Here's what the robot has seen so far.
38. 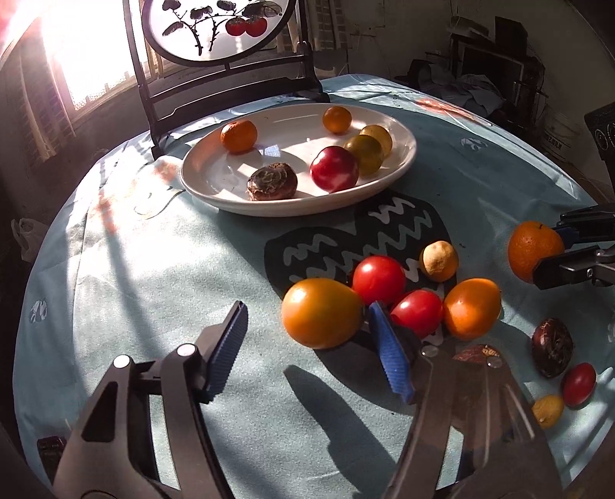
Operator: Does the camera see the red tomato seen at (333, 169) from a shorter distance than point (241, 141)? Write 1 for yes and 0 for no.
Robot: 1
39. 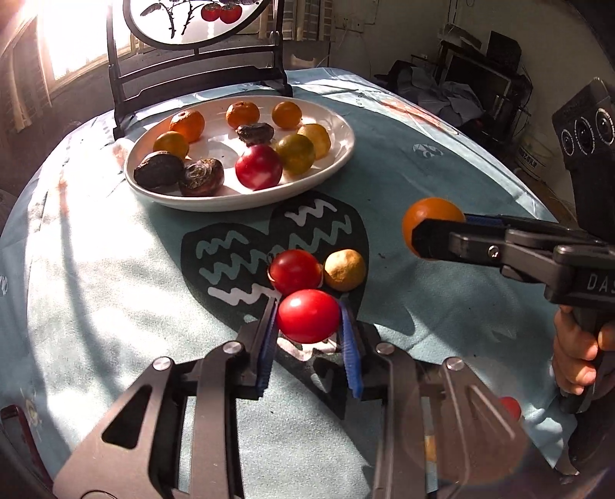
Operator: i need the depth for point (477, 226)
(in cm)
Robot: 8.4
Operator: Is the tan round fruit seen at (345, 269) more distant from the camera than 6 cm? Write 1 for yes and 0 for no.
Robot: 1
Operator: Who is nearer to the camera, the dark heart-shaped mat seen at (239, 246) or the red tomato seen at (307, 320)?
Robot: red tomato
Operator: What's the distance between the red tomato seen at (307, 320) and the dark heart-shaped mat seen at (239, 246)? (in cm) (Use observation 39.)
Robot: 9.1
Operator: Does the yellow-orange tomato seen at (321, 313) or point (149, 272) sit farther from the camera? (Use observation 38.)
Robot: point (149, 272)
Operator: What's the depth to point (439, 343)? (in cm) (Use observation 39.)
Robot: 13.5
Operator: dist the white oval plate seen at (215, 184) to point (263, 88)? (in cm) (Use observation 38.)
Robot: 32.4
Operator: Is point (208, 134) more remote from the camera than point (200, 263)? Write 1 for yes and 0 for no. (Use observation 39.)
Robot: 1
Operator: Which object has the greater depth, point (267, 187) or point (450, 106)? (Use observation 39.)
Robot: point (450, 106)
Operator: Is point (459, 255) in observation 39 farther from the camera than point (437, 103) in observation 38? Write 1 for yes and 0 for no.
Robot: 0
